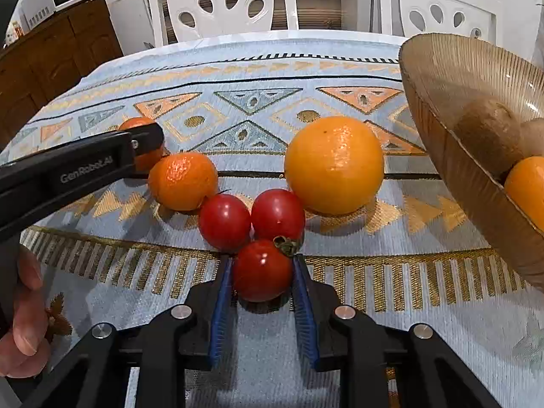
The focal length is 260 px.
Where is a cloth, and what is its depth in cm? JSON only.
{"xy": [120, 259], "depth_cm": 14.8}
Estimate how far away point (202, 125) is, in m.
0.222
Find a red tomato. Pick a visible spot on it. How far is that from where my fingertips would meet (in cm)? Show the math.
Where the fingertips would meet: pixel (260, 271), depth ~ 12.9 cm
Red tomato: pixel (262, 272), depth ~ 10.8 cm
Ahead = object depth - fingertip depth = 10.8 - 12.9 = -2.1 cm
Right of the fingertips ~ 0.0 cm
Down from the fingertips ~ -0.5 cm
Straight-line distance = sqrt(ahead**2 + right**2 + down**2) = sqrt((-2.1)**2 + 0.0**2 + (-0.5)**2) = 2.2 cm
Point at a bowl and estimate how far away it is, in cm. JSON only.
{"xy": [446, 72], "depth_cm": 17.6}
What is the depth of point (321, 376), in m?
0.097
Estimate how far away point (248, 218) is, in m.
0.136
